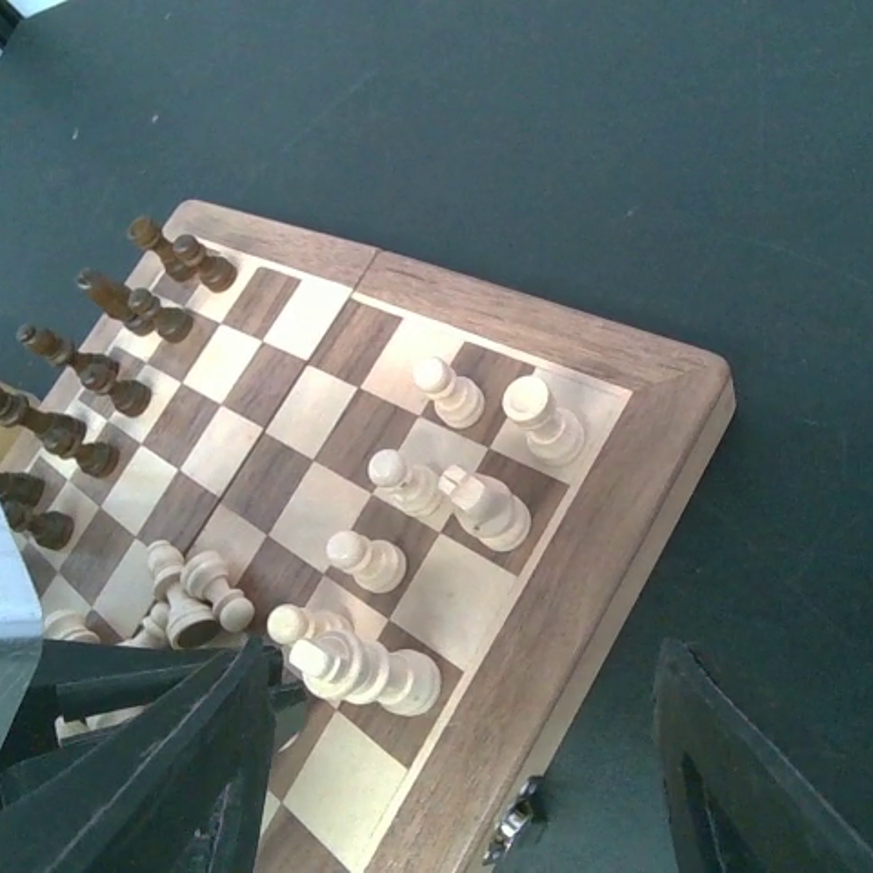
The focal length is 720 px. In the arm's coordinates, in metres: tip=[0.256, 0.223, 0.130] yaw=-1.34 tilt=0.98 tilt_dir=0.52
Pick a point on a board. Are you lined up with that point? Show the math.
Board: at (286, 386)
Spot straight below the gripper: (641, 743)
Gap right in the picture ≈ -0.113 m
Gap up in the picture ≈ 0.127 m
Picture right, in the arm's axes = (cos(yaw), sin(yaw)) = (cos(-1.34), sin(-1.34)) = (0.229, -0.973)
Picture up, in the arm's axes = (-sin(yaw), cos(yaw)) = (0.973, 0.229)
Move = gap right * picture right + gap up * picture up = -0.113 * (0.229, -0.973) + 0.127 * (0.973, 0.229) = (0.098, 0.139) m
Goal = tip + move = (0.256, 0.223) + (0.098, 0.139) = (0.354, 0.362) m
Distance to move = sqrt(0.098^2 + 0.139^2) = 0.170 m
Lined up (within 0.02 m)? 0.170 >= 0.02, so no
